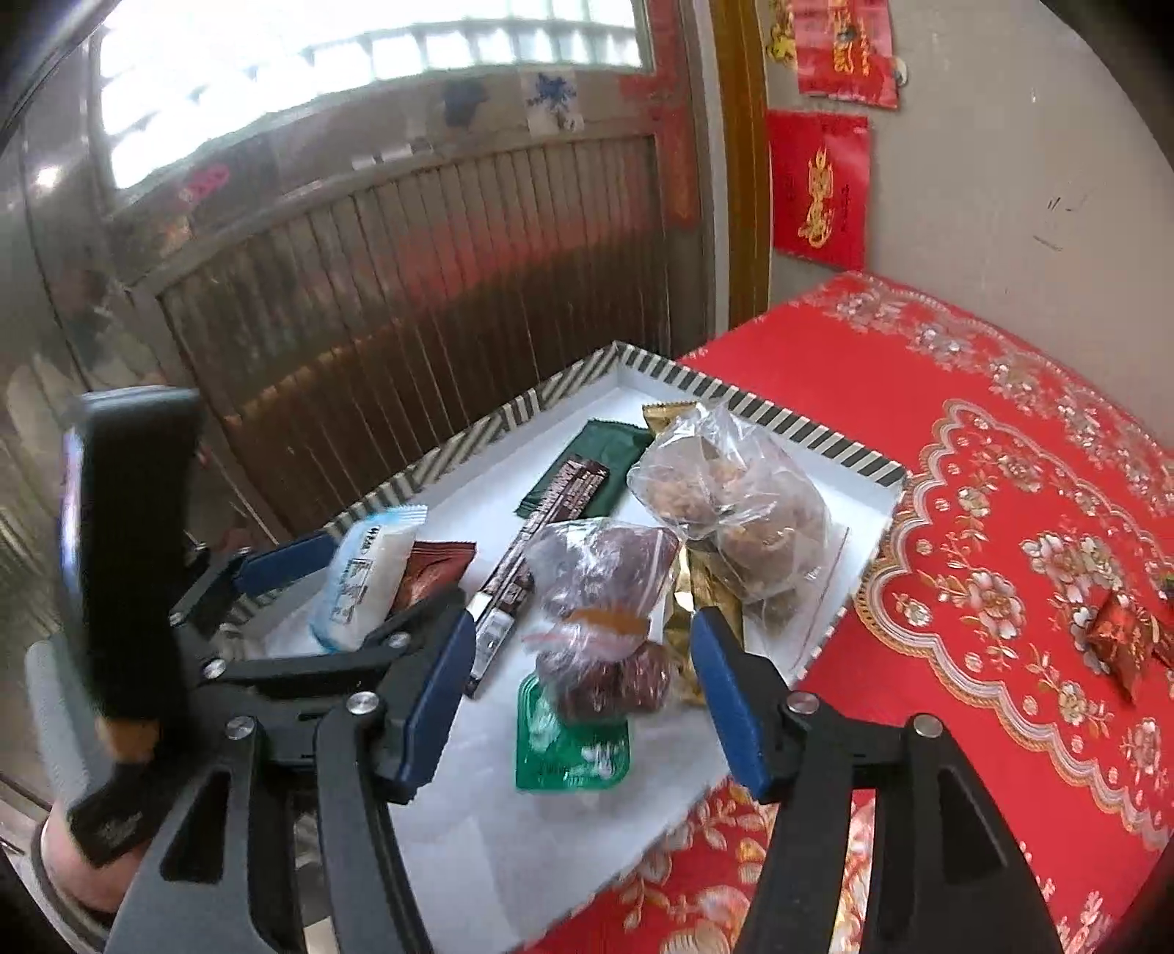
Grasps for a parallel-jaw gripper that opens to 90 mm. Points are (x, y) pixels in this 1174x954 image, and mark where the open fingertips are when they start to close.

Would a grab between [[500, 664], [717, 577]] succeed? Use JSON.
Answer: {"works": true}

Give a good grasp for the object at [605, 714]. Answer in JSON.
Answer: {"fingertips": [[511, 656], [700, 676]]}

